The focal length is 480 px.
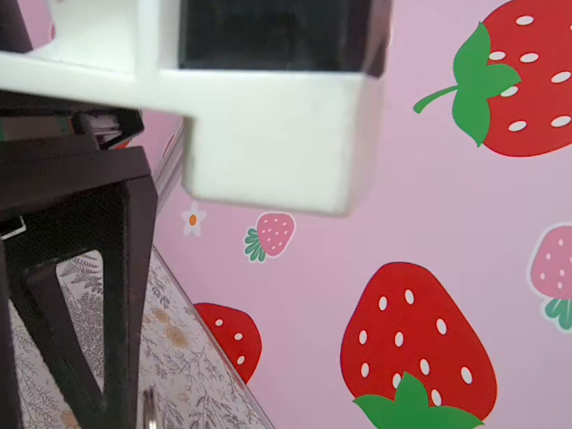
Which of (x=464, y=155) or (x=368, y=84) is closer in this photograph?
(x=368, y=84)

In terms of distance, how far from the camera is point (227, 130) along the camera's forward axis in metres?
0.073

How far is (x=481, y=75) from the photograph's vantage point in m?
0.627

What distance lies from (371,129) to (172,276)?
2.616ft

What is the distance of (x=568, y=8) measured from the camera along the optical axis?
1.937ft

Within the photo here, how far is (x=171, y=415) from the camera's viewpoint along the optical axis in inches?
22.15

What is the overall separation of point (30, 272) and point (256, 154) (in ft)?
0.369

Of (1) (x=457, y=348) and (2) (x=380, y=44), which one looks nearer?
(2) (x=380, y=44)

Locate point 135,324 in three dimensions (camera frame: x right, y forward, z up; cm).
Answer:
(-4.5, 13.9, -3.1)

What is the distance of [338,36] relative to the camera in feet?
0.219

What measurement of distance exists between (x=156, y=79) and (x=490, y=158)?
0.586 m

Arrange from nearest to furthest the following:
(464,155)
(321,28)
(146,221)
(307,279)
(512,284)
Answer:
(321,28) < (146,221) < (512,284) < (464,155) < (307,279)

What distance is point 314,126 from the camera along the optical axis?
7.0 centimetres

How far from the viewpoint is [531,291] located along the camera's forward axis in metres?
0.571

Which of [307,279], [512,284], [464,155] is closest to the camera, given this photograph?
[512,284]

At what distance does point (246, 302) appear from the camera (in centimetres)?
76.4

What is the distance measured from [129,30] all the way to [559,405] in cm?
57.3

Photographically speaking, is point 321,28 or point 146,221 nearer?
point 321,28

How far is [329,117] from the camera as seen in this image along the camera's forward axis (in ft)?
0.227

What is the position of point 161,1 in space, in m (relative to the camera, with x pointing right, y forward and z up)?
(-0.019, 0.071, 0.031)

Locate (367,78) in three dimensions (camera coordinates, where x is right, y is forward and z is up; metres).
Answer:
(0.010, 0.069, 0.017)

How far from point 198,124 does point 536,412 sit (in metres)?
0.569

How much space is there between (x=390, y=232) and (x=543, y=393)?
210 millimetres
